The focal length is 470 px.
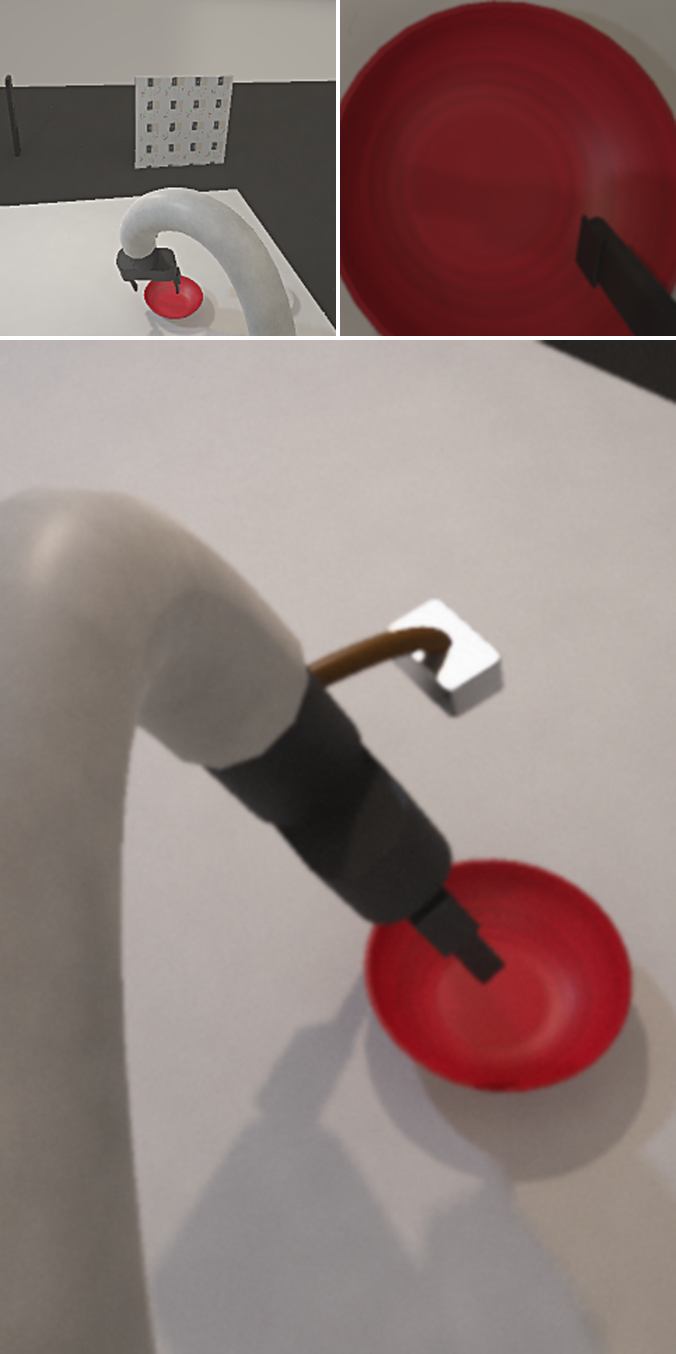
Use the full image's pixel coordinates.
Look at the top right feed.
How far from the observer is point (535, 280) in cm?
24.0

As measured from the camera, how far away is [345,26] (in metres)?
0.22

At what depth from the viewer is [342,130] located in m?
0.18

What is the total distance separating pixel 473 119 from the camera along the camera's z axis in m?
0.24

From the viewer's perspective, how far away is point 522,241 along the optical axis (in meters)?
0.24
